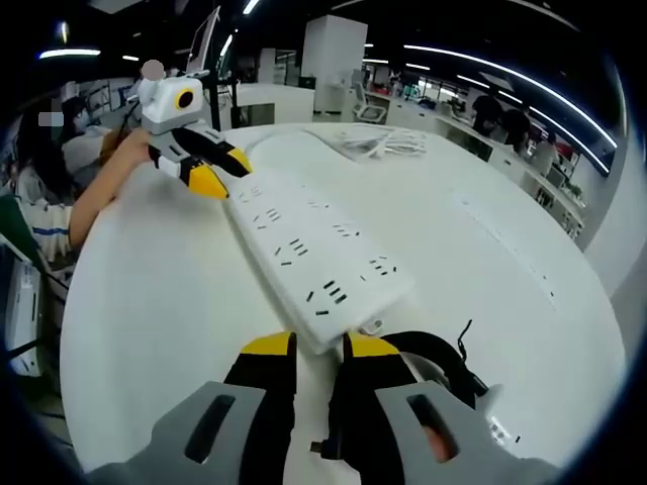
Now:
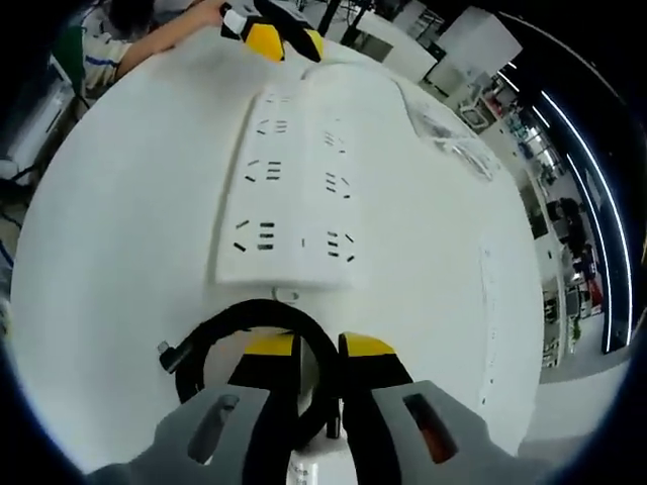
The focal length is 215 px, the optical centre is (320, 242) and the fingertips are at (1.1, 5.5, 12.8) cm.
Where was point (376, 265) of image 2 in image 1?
[411, 263]
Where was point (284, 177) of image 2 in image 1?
[310, 247]
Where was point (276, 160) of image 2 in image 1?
[293, 239]
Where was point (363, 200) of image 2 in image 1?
[367, 228]
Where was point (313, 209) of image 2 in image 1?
[347, 254]
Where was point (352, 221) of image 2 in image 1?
[374, 246]
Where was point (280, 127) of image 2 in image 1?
[273, 216]
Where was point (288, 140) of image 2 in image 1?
[287, 221]
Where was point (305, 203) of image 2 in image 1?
[339, 254]
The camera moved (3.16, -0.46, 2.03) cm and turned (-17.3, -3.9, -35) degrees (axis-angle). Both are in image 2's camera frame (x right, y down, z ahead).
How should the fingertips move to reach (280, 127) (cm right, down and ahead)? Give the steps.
Match in image 1: (273, 216)
Lens distortion: too large to triangulate
Depth: about 15.2 cm
Right of the camera: about -3.2 cm
Down from the camera: about -9.2 cm
Offset = (right, down, depth) - fingertips = (-3.2, -9.2, 15.2) - (1.1, 5.5, 12.8) = (-4.3, -14.7, 2.4) cm
Between the fingers? no
